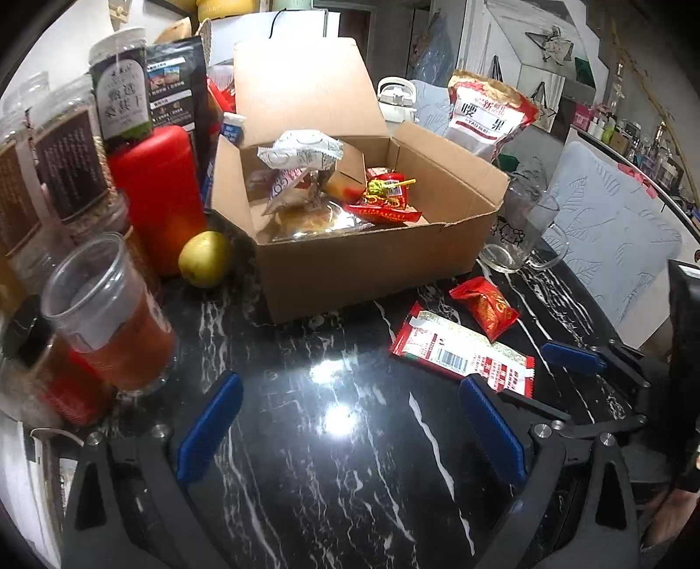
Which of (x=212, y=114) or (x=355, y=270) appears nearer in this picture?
(x=355, y=270)

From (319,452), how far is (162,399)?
135mm

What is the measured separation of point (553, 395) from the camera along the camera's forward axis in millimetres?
195

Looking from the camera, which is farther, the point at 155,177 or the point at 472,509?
the point at 155,177

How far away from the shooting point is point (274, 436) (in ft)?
0.548

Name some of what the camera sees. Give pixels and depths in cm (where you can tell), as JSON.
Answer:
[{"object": "red canister", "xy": [158, 193], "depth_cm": 18.9}, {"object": "plastic cup", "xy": [105, 311]}, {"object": "small red snack pouch", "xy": [486, 304], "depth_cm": 23.1}, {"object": "yellow-green fruit", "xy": [204, 258], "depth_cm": 21.9}, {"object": "chair cushion", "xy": [613, 232]}, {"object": "open cardboard box", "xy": [350, 263], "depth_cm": 20.4}]

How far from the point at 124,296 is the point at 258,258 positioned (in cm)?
9.7

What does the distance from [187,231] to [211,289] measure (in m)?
0.068

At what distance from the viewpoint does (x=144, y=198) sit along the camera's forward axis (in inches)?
7.07

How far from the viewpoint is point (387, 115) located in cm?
52.8

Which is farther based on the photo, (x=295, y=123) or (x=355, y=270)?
(x=295, y=123)

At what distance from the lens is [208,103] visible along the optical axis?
0.256m

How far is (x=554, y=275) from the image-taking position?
1.052 ft

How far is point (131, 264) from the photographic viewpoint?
0.458ft

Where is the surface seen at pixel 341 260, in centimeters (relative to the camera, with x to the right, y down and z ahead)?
(-0.6, -2.6, 19.8)

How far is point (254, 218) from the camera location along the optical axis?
13.11 inches

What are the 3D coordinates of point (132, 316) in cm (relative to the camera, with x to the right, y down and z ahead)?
(-14.4, 1.4, 13.5)

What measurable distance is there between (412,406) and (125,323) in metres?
0.214
